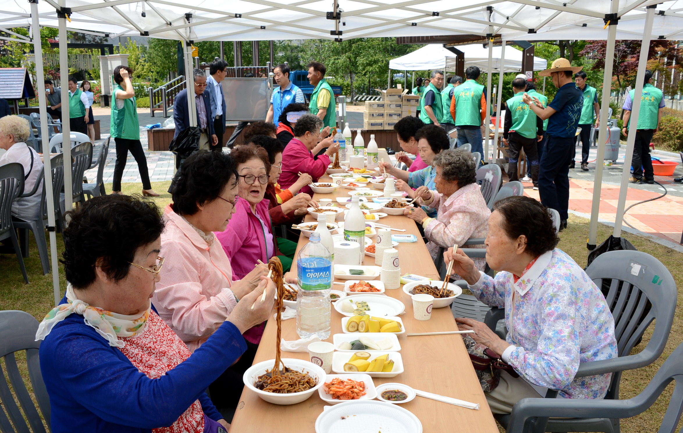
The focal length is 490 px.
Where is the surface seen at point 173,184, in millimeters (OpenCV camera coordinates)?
(-819, -156, 2363)

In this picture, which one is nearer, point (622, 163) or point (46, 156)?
point (46, 156)

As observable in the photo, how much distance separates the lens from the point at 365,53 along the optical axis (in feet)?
115

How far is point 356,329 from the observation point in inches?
80.0

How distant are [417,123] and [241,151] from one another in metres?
2.86

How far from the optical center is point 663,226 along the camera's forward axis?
7.05m

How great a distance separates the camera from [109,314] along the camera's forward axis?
143 cm

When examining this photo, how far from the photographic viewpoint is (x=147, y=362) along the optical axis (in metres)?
1.57

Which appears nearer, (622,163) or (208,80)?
(208,80)

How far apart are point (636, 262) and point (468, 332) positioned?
39.0 inches

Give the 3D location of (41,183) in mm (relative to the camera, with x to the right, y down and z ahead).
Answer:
(-3194, -346, 5164)

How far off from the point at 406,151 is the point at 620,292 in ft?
11.5

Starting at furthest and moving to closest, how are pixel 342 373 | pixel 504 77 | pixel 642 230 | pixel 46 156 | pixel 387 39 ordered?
pixel 387 39 > pixel 504 77 > pixel 642 230 > pixel 46 156 > pixel 342 373

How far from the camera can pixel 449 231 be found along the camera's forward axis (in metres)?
3.53

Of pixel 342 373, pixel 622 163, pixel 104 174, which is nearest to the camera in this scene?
pixel 342 373

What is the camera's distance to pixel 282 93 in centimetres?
853

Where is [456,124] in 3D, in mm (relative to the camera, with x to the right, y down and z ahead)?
(2291, -1835, 9695)

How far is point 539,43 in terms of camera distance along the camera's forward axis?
82.0ft

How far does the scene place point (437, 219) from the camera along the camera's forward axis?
3863mm

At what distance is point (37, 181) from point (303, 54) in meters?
42.2

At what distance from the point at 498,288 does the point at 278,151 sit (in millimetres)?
2217

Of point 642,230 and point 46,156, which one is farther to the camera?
point 642,230

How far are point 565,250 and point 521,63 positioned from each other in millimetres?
9399
